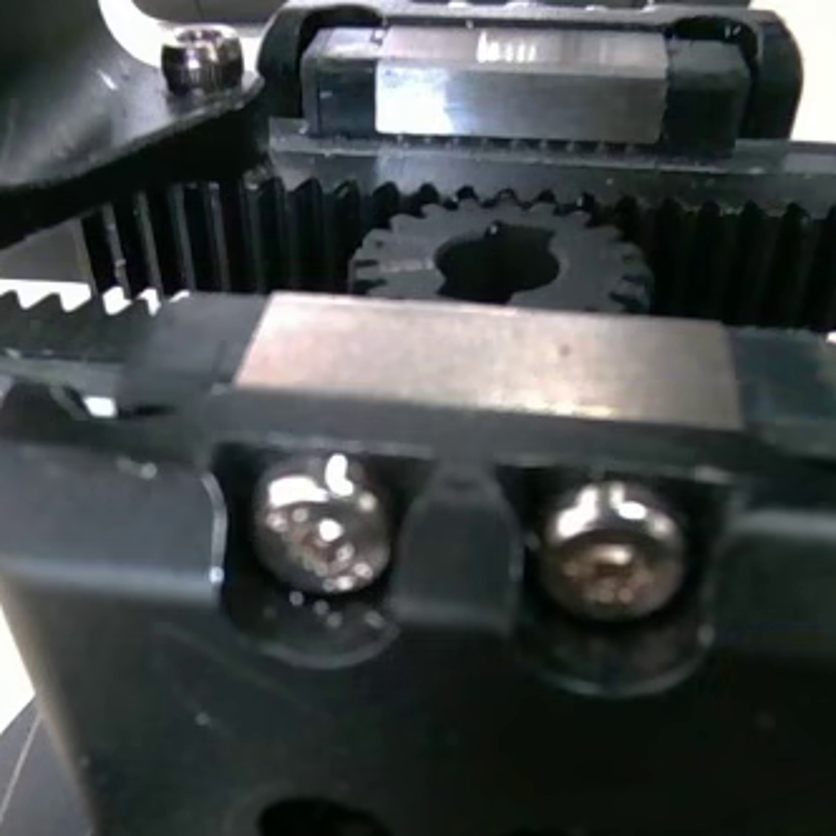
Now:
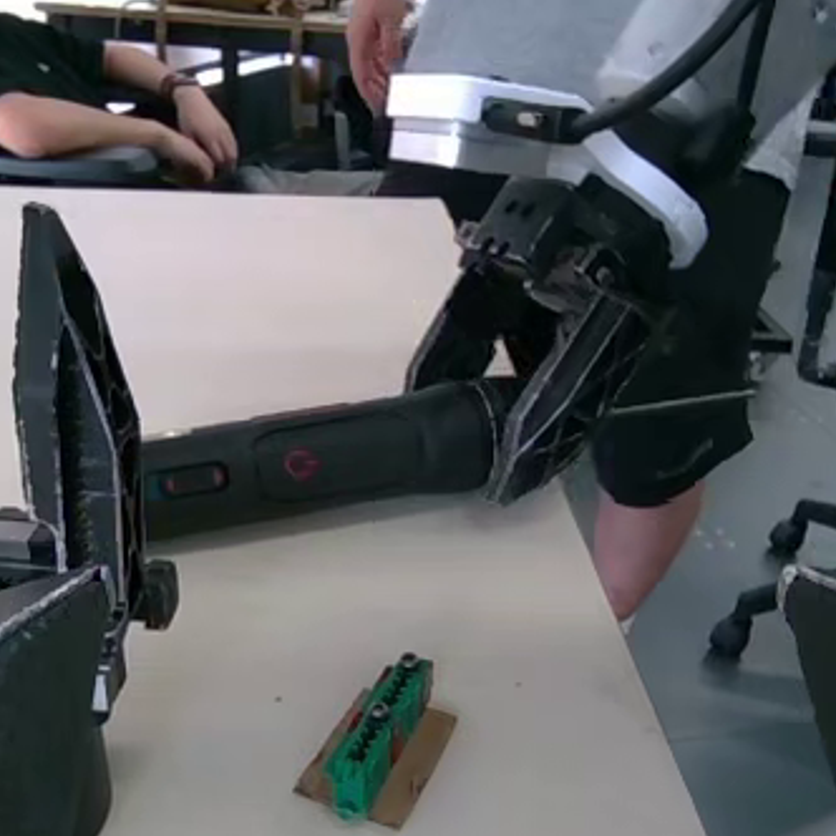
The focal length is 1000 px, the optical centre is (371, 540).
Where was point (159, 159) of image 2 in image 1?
out of view
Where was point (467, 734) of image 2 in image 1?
out of view
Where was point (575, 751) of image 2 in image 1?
out of view
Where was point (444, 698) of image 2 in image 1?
out of view
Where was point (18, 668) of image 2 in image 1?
on the gripper
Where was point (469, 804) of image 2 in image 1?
out of view
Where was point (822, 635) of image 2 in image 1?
on the gripper
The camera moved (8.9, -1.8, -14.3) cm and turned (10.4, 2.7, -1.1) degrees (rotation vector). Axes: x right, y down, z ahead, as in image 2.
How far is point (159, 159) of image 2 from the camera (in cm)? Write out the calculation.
Same point in image 1: out of view, so can't triangulate
Estimated depth ≈ 146.1 cm
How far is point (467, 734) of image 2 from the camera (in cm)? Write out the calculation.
Same point in image 1: out of view, so can't triangulate
Estimated depth ≈ 26.1 cm
